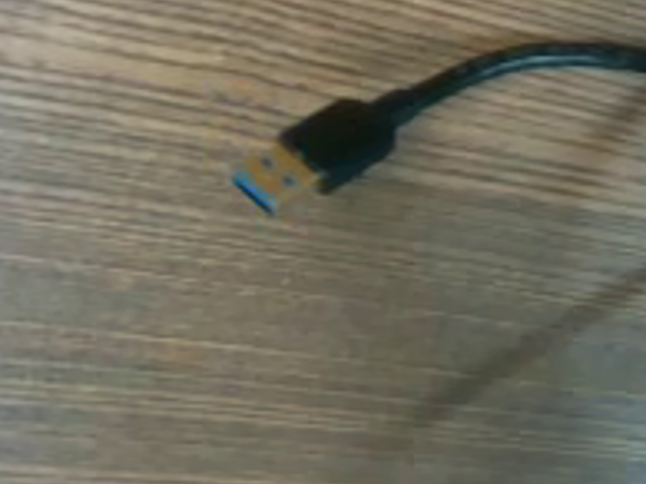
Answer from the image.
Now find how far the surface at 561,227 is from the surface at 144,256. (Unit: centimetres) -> 9.6 cm
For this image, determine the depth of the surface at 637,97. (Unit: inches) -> 9.7 in
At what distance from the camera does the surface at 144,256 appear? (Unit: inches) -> 9.7 in
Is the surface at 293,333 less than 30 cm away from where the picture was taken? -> yes
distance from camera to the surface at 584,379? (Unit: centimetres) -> 26.9 cm
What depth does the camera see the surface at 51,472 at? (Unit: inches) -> 10.2 in
